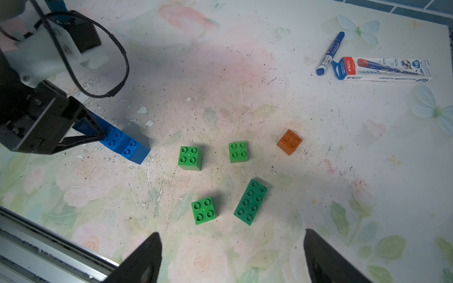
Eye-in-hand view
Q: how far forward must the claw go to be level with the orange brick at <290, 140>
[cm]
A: 20.1 centimetres
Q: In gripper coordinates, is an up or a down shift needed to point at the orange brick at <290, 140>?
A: down
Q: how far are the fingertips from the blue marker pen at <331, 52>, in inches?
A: 16.3 inches
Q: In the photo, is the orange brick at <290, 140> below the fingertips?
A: no
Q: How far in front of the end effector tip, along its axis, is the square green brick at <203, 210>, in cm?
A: 11.3 centimetres
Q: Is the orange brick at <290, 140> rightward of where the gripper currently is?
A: yes
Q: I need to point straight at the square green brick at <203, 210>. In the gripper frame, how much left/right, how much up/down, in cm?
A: left: 3.9 centimetres, down: 10.3 centimetres
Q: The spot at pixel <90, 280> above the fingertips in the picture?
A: no
